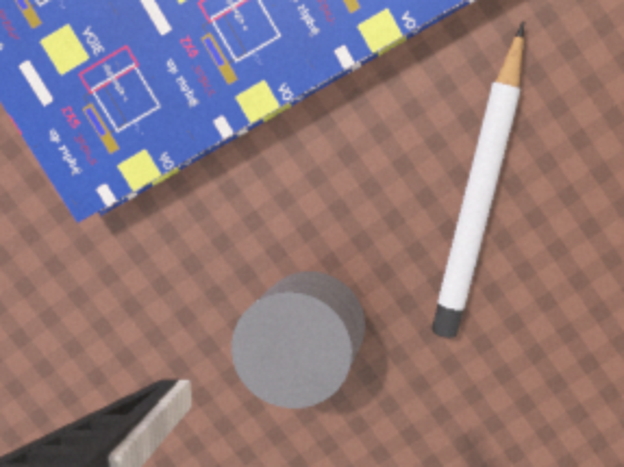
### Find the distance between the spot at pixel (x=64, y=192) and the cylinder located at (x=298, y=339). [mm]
108

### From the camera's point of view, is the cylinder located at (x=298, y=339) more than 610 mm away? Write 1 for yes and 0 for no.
0

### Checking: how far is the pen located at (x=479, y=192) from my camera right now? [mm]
276

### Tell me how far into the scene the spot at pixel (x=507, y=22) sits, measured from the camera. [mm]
273

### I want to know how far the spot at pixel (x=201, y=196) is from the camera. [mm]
312

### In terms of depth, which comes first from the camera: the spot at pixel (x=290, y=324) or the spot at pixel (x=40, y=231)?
spot at pixel (x=290, y=324)

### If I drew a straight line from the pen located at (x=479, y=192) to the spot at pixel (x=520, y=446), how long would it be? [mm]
113

